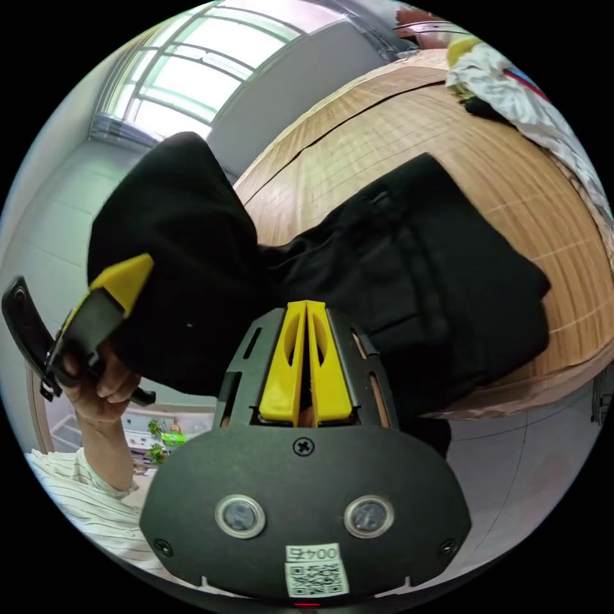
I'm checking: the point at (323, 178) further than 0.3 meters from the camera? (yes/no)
Yes

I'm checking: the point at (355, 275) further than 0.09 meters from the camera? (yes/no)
Yes

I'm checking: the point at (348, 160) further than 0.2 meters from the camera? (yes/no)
Yes

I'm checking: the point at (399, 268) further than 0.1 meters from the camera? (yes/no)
Yes

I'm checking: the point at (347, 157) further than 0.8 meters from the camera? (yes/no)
No

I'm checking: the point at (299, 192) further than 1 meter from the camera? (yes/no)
No

